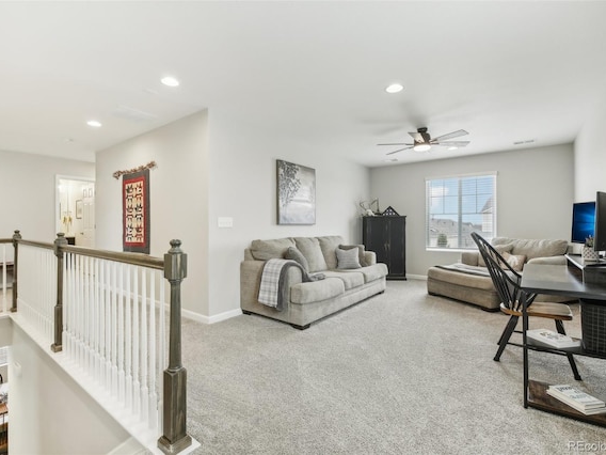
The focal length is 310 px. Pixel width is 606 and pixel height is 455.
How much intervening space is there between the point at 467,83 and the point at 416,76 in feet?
1.85

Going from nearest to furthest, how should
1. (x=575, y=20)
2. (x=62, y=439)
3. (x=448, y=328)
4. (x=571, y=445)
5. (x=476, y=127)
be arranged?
(x=571, y=445), (x=575, y=20), (x=62, y=439), (x=448, y=328), (x=476, y=127)

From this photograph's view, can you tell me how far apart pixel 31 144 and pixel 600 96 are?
7642 millimetres

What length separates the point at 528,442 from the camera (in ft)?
5.24

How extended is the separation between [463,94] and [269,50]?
6.83 ft

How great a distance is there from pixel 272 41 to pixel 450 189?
5172 mm

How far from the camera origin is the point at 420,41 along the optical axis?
2.25 meters

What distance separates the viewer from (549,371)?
239 centimetres

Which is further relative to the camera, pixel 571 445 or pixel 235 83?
pixel 235 83

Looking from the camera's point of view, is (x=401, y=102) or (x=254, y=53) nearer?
(x=254, y=53)

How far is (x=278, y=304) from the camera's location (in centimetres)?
333

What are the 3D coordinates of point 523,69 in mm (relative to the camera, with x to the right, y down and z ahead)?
(1896, -1356, 2717)

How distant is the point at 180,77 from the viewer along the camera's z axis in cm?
275

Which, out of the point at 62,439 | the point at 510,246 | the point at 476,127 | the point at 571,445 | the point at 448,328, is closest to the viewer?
the point at 571,445

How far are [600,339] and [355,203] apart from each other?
16.5 ft

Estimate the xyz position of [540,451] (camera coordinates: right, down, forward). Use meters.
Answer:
(1.16, 1.09, 1.54)

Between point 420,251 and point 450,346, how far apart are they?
152 inches

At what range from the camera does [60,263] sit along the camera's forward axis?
2.57 m

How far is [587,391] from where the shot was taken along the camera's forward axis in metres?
2.10

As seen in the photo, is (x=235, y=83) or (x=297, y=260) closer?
(x=235, y=83)

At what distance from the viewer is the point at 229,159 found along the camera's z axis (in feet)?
12.4

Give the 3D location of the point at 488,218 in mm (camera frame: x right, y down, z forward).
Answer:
(3459, -168, 5882)

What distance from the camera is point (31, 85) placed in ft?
9.41
